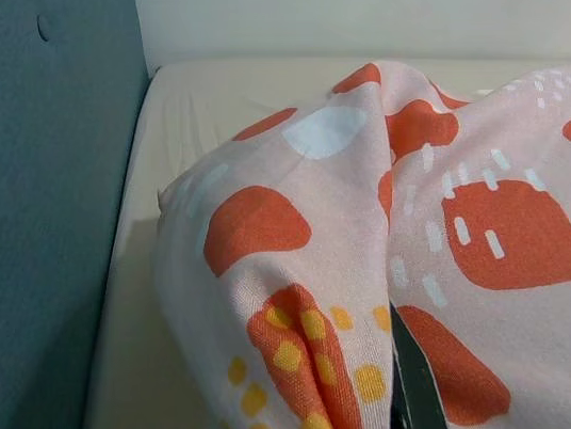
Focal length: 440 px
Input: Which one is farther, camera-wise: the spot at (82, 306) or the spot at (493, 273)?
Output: the spot at (82, 306)
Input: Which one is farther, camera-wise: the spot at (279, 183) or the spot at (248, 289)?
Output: the spot at (279, 183)
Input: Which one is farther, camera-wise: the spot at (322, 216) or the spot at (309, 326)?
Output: the spot at (322, 216)
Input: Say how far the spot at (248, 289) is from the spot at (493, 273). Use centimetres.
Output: 6.4 centimetres
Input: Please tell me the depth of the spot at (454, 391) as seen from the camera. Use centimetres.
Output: 8.8 centimetres
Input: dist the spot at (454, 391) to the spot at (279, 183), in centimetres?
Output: 6.1 centimetres
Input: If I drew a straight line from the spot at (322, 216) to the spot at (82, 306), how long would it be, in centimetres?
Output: 41.9 centimetres
